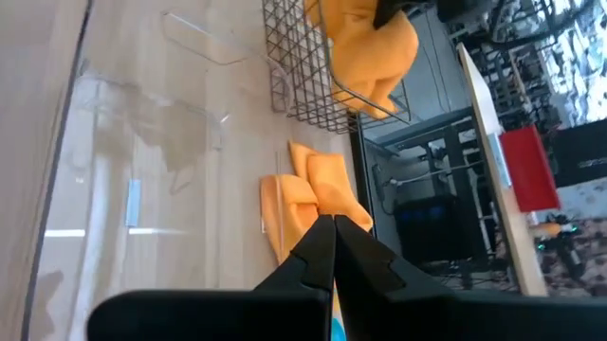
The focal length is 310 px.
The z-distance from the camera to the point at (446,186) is 8.6 feet.
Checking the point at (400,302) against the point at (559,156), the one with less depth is the point at (400,302).
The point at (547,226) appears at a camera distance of 6.6 feet.
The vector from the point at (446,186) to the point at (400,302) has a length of 9.3 feet.
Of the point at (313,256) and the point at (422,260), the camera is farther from the point at (422,260).
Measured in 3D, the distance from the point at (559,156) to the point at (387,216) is 5.3 feet.
